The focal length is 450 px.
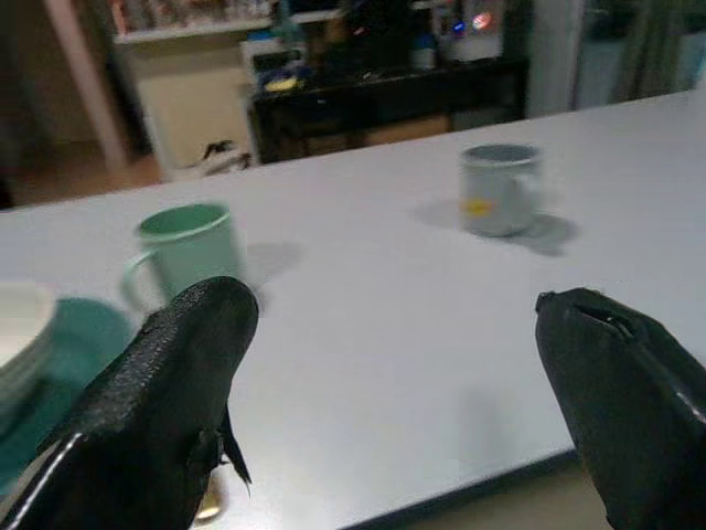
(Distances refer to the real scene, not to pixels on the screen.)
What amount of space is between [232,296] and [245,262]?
380 millimetres

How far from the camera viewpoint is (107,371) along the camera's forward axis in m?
0.06

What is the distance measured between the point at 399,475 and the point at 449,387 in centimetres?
6.8

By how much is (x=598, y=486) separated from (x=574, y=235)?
0.39m

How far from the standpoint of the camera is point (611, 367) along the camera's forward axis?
0.07 m

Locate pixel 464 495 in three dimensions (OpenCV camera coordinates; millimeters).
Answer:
(52, 111, 218)

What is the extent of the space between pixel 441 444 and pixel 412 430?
0.02 meters

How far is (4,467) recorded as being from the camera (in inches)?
8.86

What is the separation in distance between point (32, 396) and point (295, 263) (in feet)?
0.77

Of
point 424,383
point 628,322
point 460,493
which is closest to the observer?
point 628,322

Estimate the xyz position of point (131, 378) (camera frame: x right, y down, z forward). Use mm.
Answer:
(-31, 15, 61)

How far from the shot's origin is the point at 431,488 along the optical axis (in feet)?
0.72

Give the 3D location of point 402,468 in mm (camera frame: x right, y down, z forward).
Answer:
(23, 104, 231)

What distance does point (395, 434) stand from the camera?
0.822 feet

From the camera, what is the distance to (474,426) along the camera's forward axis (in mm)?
248

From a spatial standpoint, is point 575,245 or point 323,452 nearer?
point 323,452

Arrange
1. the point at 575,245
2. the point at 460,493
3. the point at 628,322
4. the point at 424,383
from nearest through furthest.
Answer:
1. the point at 628,322
2. the point at 460,493
3. the point at 424,383
4. the point at 575,245

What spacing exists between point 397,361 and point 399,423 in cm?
5.2

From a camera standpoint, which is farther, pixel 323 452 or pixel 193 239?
pixel 193 239

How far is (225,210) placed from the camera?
14.98 inches

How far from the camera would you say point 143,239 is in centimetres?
34.0

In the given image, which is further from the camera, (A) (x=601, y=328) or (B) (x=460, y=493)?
(B) (x=460, y=493)

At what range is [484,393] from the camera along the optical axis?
26.8 cm
